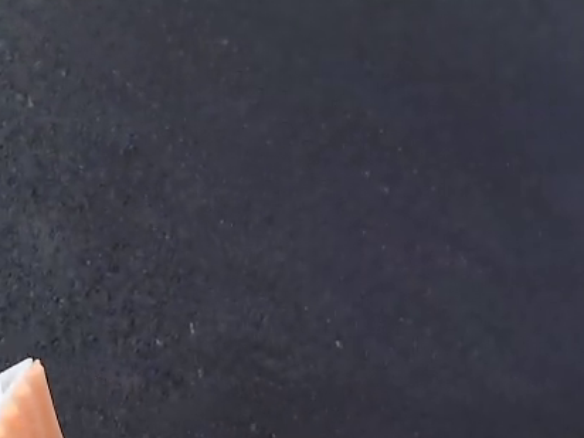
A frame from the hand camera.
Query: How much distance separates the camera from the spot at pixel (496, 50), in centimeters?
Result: Depth: 30 centimeters.
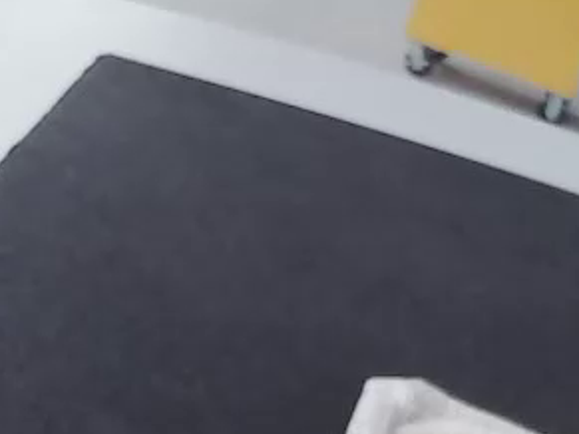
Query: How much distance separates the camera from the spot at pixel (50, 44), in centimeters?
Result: Depth: 87 centimeters.
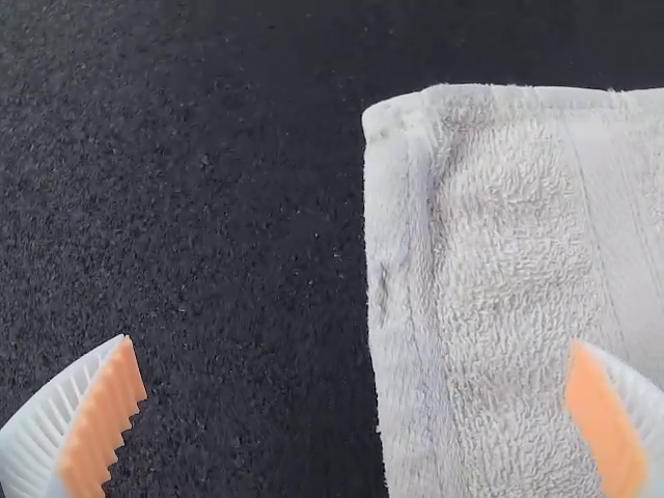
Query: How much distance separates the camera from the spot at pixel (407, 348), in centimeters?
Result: Depth: 15 centimeters.
